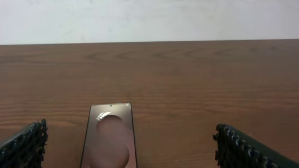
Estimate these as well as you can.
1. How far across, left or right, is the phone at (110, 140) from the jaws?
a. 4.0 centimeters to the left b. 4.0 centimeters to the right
a
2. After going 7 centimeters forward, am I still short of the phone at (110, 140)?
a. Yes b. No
a
